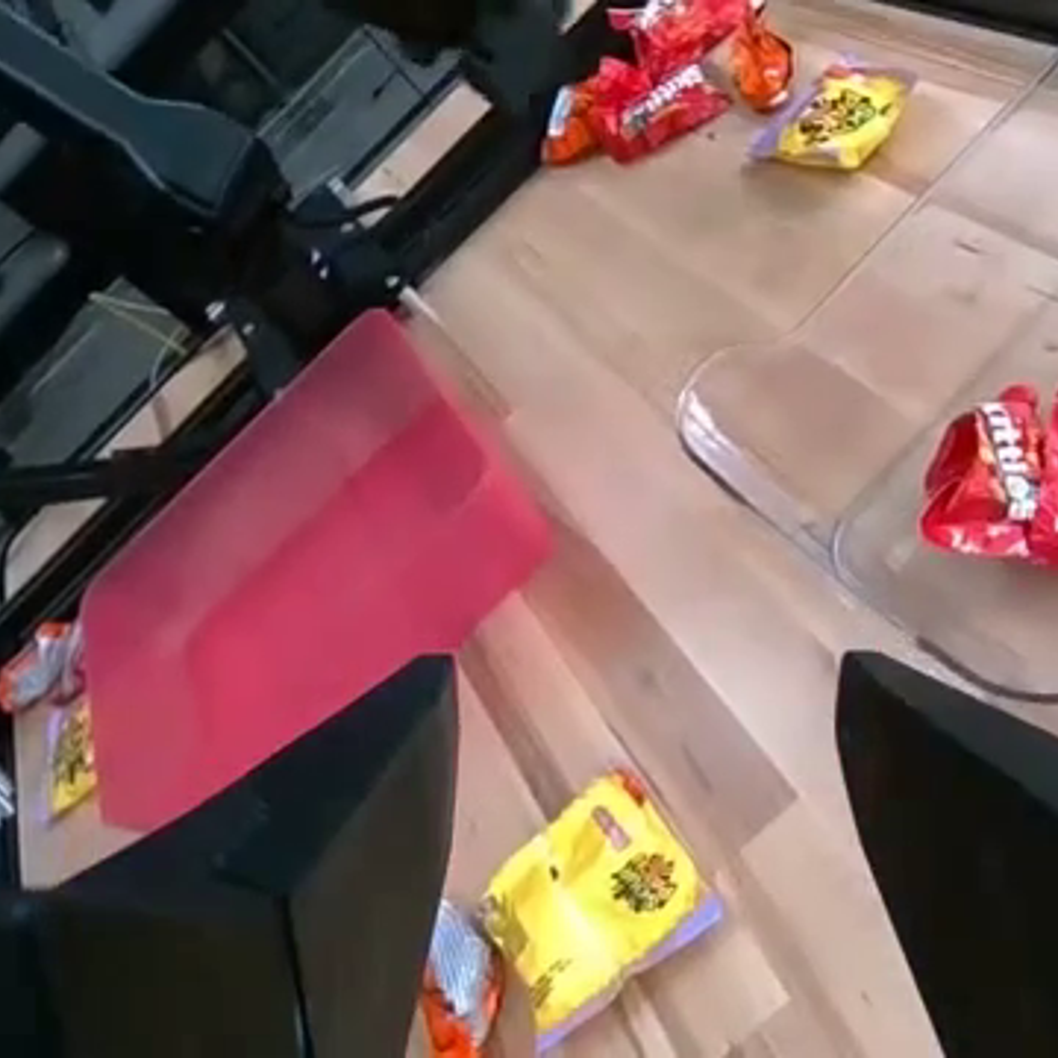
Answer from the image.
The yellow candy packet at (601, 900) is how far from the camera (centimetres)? 34.9 cm
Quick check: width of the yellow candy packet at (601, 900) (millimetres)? 76 mm
